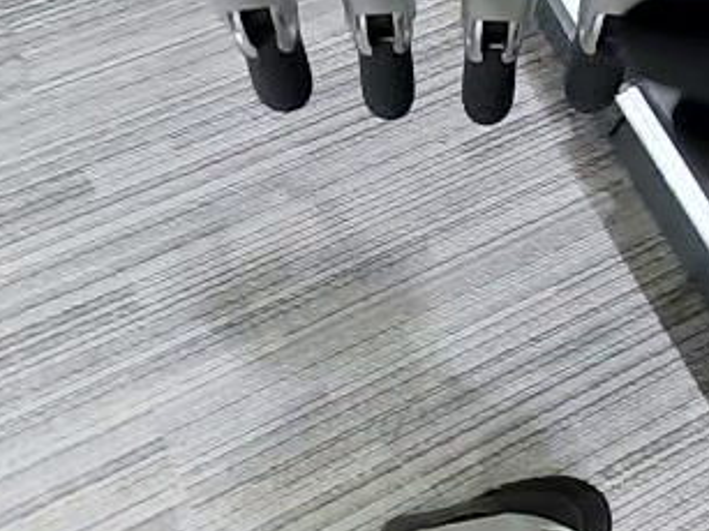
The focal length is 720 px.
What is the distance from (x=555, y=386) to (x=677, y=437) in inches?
4.59

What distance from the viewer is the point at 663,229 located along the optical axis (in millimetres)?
644

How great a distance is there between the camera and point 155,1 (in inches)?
30.04

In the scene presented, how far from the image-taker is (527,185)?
0.68 m

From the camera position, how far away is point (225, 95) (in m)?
0.73

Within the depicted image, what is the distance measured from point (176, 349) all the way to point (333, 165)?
0.22 meters

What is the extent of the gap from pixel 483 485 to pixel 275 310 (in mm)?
239

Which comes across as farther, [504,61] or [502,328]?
[502,328]

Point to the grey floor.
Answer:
[1, 202]

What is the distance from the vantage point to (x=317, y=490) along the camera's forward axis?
0.63 m

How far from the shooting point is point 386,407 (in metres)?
0.64

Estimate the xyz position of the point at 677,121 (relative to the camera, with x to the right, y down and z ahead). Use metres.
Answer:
(0.034, -0.015, 0.071)

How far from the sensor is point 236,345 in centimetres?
66.7

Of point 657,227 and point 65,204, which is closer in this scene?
point 657,227

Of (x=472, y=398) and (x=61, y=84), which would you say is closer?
(x=472, y=398)

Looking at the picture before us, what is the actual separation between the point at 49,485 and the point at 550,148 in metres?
0.52

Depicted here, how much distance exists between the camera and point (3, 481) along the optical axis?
2.153ft

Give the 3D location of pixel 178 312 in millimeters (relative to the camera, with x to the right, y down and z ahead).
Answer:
(-151, 40, 679)
